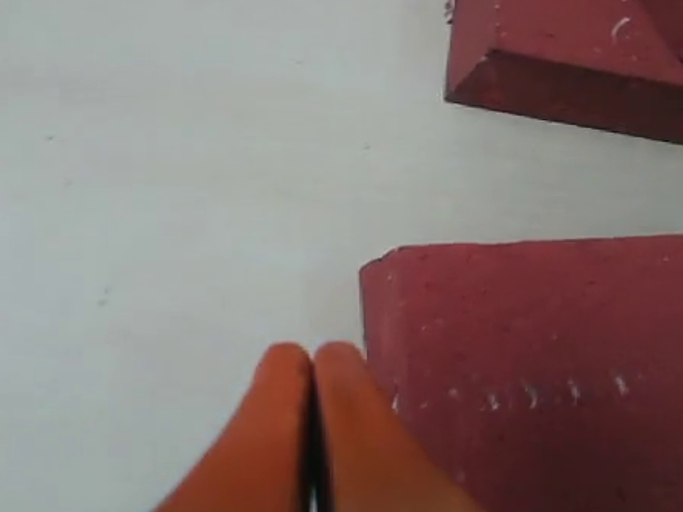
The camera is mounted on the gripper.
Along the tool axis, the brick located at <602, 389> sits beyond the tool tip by 3.7 inches.
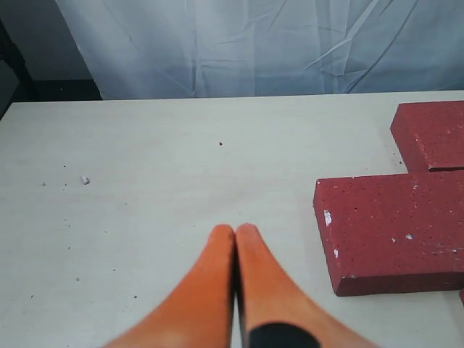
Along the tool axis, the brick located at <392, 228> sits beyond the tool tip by 8.8 inches.
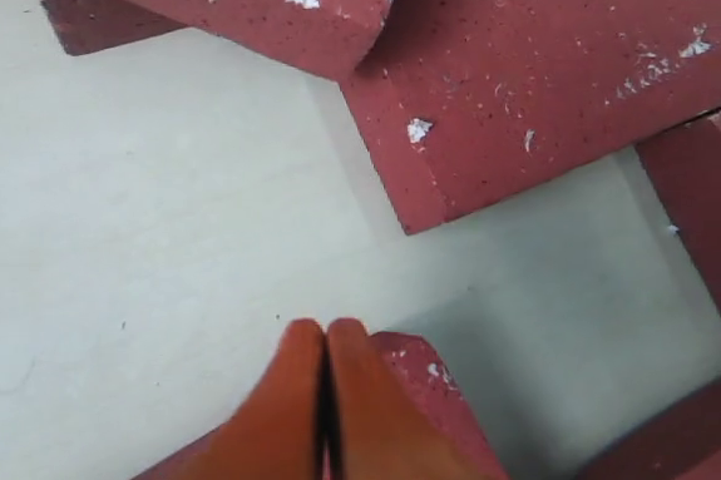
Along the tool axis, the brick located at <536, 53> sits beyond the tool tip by 6.0 inches.
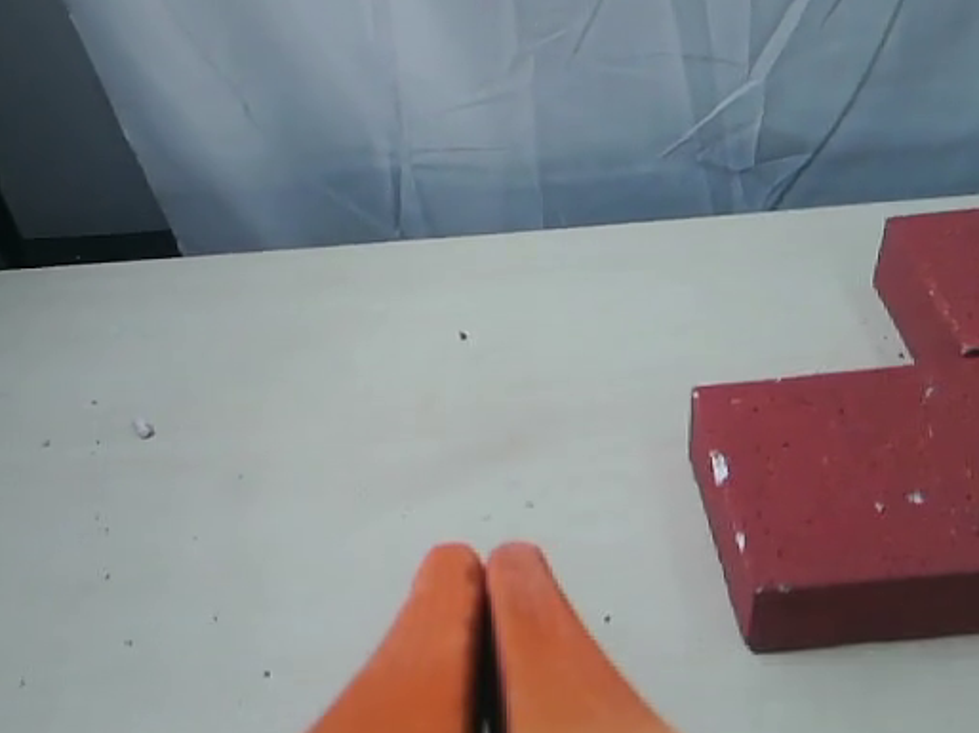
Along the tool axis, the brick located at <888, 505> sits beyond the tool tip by 9.9 inches.
